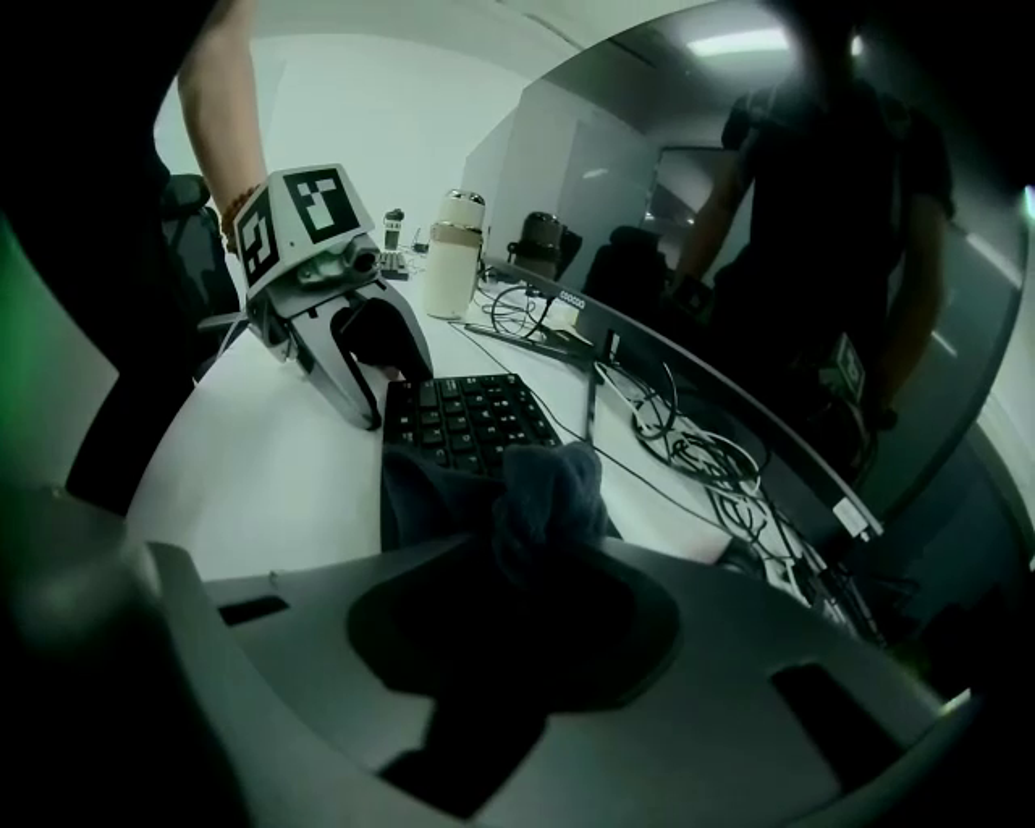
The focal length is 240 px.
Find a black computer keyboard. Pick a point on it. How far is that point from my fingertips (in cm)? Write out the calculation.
Where the fingertips would meet: pixel (501, 523), depth ~ 10.7 cm
Black computer keyboard: pixel (461, 421), depth ~ 17.9 cm
Ahead = object depth - fingertip depth = 17.9 - 10.7 = 7.2 cm
Right of the fingertips ~ -3.4 cm
Down from the fingertips ~ -4.4 cm
Distance = sqrt(ahead**2 + right**2 + down**2) = sqrt(7.2**2 + (-3.4)**2 + (-4.4)**2) = 9.1 cm
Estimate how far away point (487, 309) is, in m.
0.515
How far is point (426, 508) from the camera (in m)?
0.116
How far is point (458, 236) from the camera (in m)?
0.332
